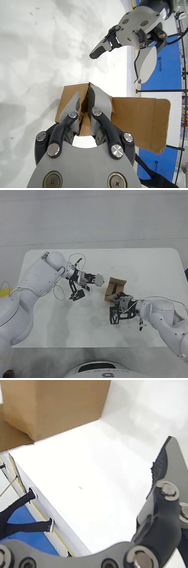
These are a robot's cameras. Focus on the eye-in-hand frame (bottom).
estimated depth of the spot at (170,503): 3.4 inches
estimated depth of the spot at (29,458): 18.6 inches
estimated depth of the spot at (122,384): 6.7 inches
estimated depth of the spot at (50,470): 15.6 inches
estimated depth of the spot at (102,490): 11.0 inches
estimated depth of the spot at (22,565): 2.6 inches
